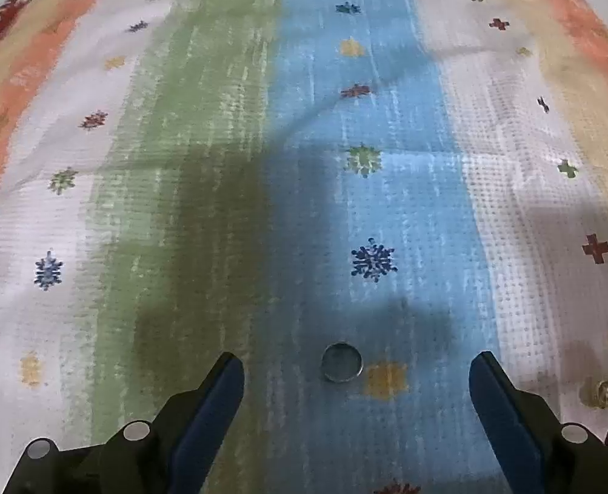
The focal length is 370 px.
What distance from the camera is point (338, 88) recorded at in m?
0.231

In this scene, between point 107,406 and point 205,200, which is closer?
point 107,406

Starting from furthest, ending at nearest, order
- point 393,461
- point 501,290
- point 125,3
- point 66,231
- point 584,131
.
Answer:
1. point 125,3
2. point 584,131
3. point 66,231
4. point 501,290
5. point 393,461

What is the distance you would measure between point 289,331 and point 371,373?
4.2 centimetres

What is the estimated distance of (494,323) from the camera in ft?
0.542

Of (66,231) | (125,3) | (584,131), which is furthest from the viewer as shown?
(125,3)

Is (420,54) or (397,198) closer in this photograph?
(397,198)

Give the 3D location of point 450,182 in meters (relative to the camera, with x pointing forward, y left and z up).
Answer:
(0.198, -0.082, 0.037)

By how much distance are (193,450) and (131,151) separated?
193mm

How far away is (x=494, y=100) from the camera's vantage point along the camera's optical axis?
221 mm

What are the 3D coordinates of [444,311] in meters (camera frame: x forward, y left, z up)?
(0.170, -0.068, -0.031)

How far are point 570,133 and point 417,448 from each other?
0.239m

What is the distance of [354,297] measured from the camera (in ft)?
0.577

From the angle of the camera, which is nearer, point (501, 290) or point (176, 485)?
point (176, 485)

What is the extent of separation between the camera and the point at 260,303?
0.176 m

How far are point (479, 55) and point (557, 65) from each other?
9.3 cm

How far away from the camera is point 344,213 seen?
0.635 ft

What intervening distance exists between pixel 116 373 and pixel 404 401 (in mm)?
139

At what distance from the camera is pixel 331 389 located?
0.158m

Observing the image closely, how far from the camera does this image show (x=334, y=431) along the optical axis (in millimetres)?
150

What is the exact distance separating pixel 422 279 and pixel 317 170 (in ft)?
0.270

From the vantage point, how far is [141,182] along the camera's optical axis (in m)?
0.205

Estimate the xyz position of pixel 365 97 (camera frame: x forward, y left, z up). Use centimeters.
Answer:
(22.4, -3.7, 9.6)
